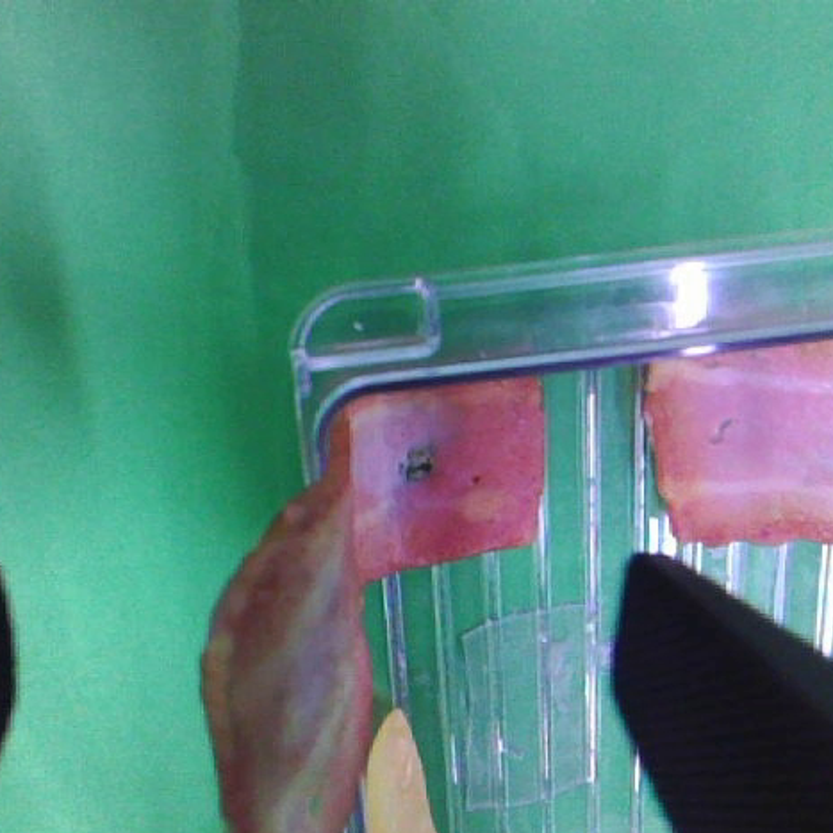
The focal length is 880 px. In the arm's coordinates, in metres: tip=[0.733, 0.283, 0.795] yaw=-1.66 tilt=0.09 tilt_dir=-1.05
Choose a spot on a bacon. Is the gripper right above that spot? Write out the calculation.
Bacon: at (769, 436)
Where the gripper would land: (311, 620)
Error right in the image ~ 0.099 m
Error up in the image ~ 0.004 m
Image right, in the arm's axes = (cos(yaw), sin(yaw)) = (cos(-1.66), sin(-1.66)) = (-0.089, -0.996)
Image up, in the arm's axes = (-sin(yaw), cos(yaw)) = (0.996, -0.089)
Move = error right * image right + error up * image up = 0.099 * (-0.089, -0.996) + 0.004 * (0.996, -0.089) = (-0.005, -0.099) m
Target = tip + move = (0.733, 0.283) + (-0.005, -0.099) = (0.728, 0.184) m
Length of the move = sqrt((-0.005)**2 + (-0.099)**2) = 0.099 m
Lined up (within 0.02 m)? 0.099 >= 0.02, so no
